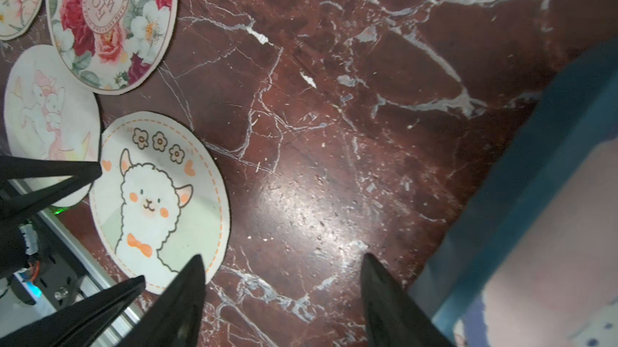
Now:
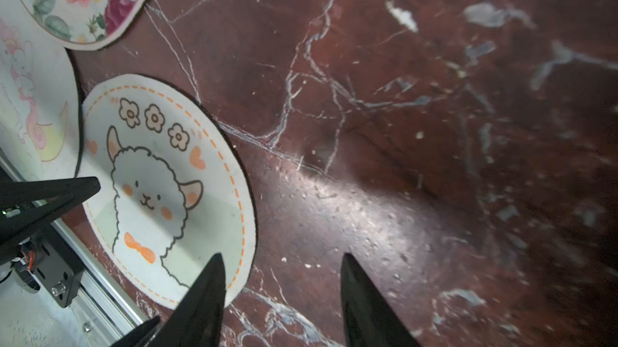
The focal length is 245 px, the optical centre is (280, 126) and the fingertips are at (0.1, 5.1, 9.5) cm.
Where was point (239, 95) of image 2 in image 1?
[219, 124]
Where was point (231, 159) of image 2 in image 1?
[214, 167]
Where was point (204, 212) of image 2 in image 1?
[193, 208]
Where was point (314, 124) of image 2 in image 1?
[265, 141]
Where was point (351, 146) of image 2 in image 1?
[287, 153]
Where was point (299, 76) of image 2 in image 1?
[256, 112]
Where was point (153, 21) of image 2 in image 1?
[163, 77]
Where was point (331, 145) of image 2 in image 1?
[276, 154]
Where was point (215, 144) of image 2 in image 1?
[203, 157]
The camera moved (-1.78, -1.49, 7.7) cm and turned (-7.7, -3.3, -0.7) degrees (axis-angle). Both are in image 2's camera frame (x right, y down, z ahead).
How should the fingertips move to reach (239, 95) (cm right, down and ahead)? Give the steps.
In image 1: (219, 124)
Lens distortion: small
Corrected for the turn = (219, 124) rotated by (7.7, 3.3, 0.7) degrees = (233, 90)
Disparity in x = 233 - 239 = -6 px, too small to triangulate
Depth by eye: about 13.8 cm
Right of the camera = (x - centre x) * depth / focal length = (239 - 280) * 13.8 / 245 = -2.3 cm
Down from the camera = (y - centre y) * depth / focal length = (95 - 126) * 13.8 / 245 = -1.7 cm
Offset = (right, down, depth) - fingertips = (-2.3, -1.7, 13.8) - (0.1, 5.1, 9.5) = (-2.4, -6.8, 4.3) cm
Between the fingers? no
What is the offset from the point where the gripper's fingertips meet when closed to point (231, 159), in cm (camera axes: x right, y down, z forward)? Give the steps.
In image 1: (214, 167)
Lens distortion: small, but non-square pixels can throw off triangulation
Depth by eye: about 14.7 cm
Right of the camera: about -2.9 cm
Down from the camera: about 1.8 cm
Offset = (right, down, depth) - fingertips = (-2.9, 1.8, 14.7) - (0.1, 5.1, 9.5) = (-3.0, -3.3, 5.2) cm
Between the fingers? no
